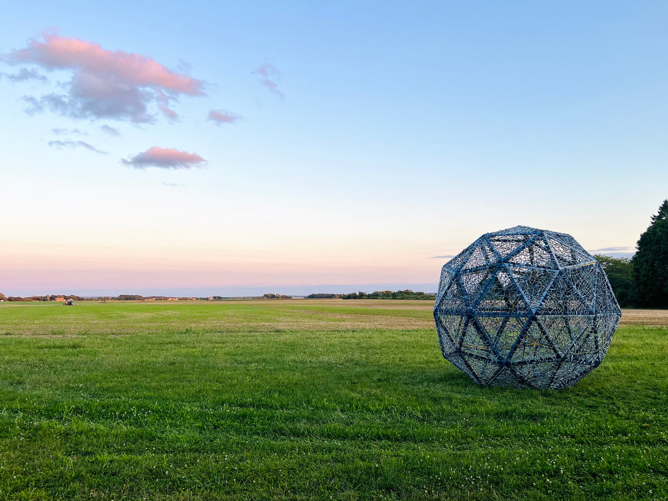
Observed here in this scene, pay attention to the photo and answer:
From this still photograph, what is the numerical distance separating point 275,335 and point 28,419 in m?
17.9

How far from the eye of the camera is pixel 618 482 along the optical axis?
20.5 feet

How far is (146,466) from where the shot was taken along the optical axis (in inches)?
260

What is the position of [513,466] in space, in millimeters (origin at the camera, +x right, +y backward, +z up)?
(2633, -6739, -3175)

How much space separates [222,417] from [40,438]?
3.16 meters

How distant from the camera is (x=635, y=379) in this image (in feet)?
42.0

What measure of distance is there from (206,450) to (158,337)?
63.1ft

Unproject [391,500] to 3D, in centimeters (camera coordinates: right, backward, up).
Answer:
(72, -573, -317)

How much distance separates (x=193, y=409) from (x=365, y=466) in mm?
4378

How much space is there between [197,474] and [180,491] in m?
0.48

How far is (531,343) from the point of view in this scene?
1079 cm

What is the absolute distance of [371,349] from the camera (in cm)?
1978

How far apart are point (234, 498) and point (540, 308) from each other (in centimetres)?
793

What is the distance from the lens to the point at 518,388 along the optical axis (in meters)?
11.5

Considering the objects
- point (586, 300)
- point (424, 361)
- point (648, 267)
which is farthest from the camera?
point (648, 267)

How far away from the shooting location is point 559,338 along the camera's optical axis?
11014mm

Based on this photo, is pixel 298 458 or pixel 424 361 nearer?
pixel 298 458

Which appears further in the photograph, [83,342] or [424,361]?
[83,342]

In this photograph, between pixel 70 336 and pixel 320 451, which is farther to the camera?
pixel 70 336

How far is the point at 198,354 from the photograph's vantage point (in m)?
17.7

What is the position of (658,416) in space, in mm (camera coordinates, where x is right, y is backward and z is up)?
(6437, -9225, -3305)

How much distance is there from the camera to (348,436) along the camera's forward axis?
804cm

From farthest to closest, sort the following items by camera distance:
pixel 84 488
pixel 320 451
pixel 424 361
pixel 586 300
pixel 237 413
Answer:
pixel 424 361
pixel 586 300
pixel 237 413
pixel 320 451
pixel 84 488
